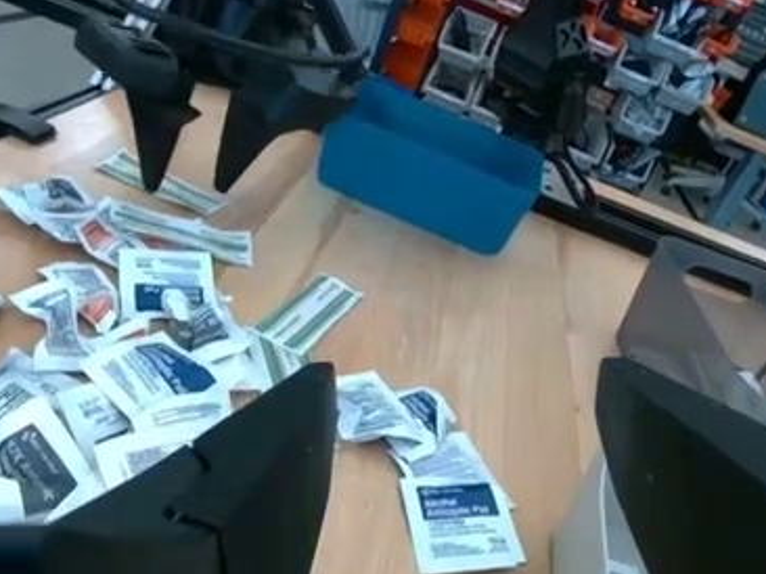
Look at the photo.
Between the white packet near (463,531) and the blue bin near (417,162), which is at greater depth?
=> the blue bin
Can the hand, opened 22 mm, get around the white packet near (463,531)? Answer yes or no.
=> no
